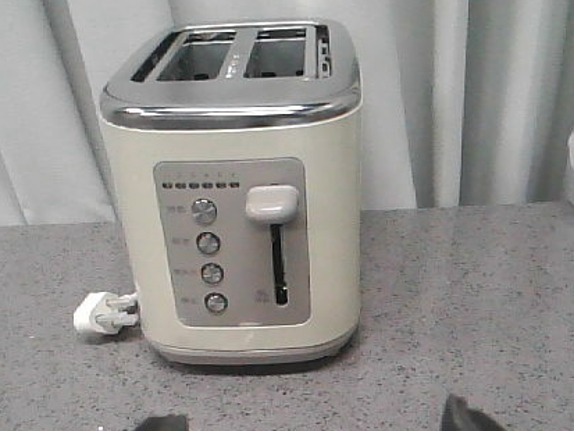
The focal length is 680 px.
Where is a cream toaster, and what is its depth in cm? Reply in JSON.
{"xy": [231, 120], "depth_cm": 35.7}
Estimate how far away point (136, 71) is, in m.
0.424
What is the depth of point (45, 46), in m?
0.591
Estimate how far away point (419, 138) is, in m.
0.642
